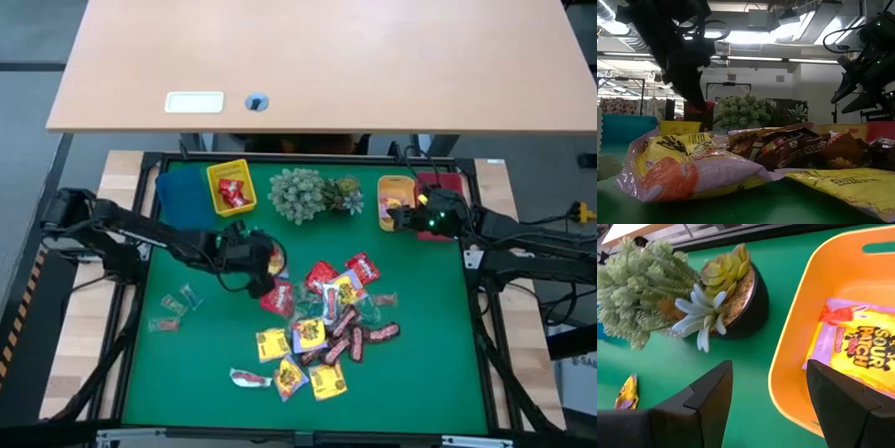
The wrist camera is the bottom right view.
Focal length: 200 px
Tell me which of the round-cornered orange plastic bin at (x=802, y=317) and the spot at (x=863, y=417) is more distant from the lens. The round-cornered orange plastic bin at (x=802, y=317).
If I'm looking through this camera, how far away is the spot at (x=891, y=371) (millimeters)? 154mm.
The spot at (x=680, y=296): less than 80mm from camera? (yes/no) No.
